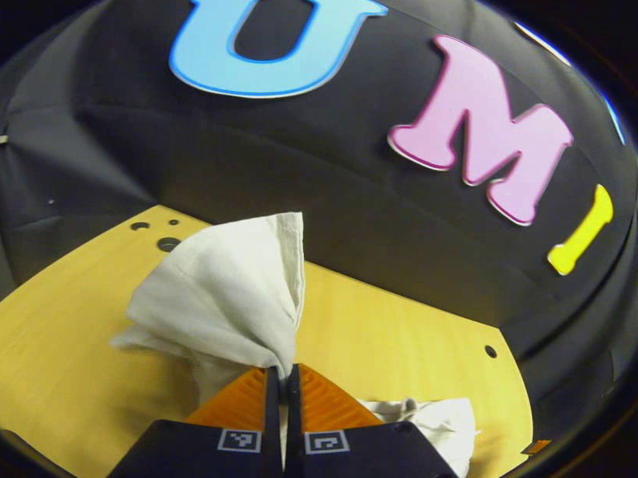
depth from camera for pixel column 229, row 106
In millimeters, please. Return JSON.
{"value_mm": 310}

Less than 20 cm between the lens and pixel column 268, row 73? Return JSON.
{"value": false}

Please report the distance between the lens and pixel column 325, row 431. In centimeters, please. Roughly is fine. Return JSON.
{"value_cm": 6}

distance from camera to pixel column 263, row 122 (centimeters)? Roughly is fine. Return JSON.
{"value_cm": 33}

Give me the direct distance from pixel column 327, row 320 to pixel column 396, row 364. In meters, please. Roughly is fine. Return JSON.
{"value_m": 0.16}

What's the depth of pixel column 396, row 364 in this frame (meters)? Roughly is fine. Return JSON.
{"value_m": 0.36}

